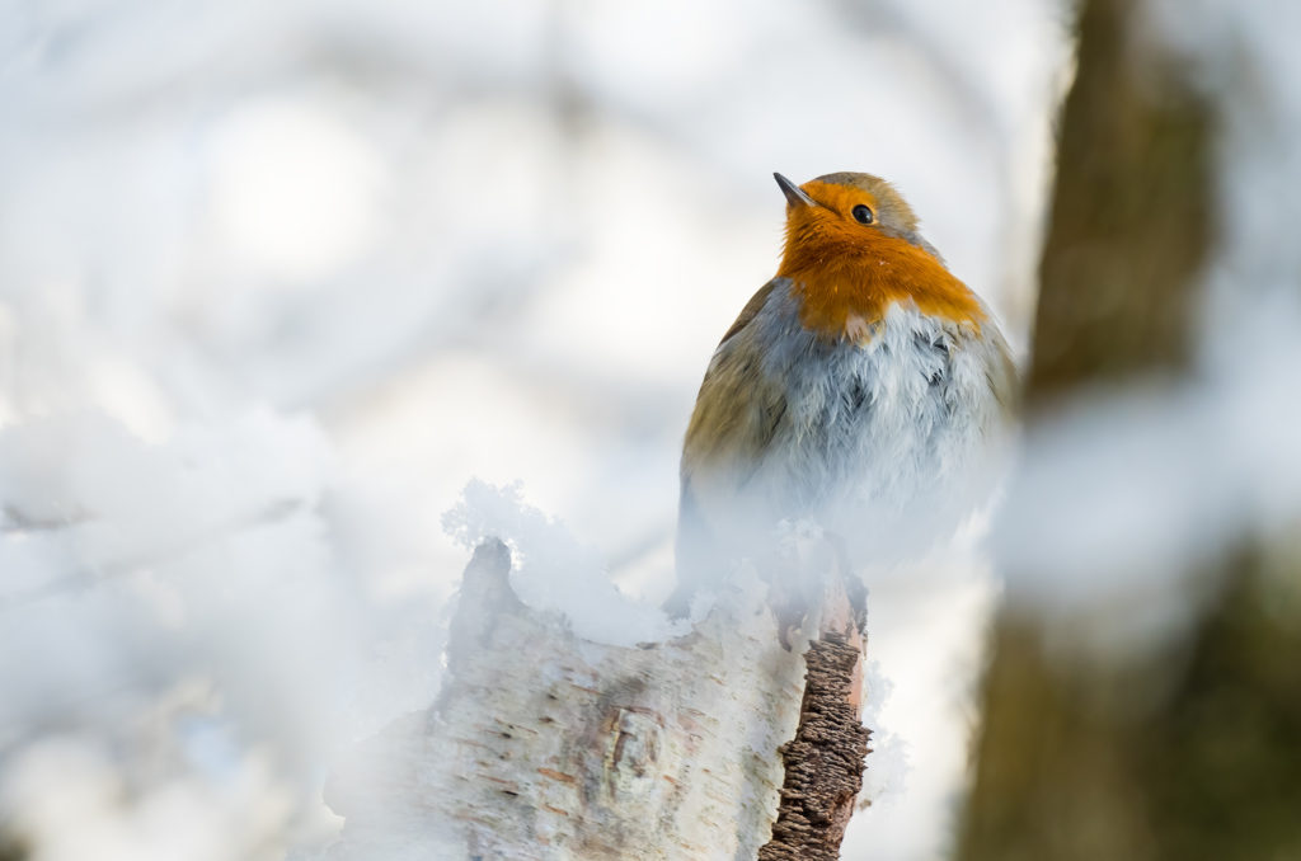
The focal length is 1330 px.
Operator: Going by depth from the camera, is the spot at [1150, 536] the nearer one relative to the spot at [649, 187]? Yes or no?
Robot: yes
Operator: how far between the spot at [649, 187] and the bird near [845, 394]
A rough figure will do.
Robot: 69 mm
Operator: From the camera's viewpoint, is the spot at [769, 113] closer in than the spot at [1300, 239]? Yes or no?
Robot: no
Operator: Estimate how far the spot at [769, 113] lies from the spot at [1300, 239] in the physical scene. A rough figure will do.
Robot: 166 mm
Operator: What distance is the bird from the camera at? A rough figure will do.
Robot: 285 mm
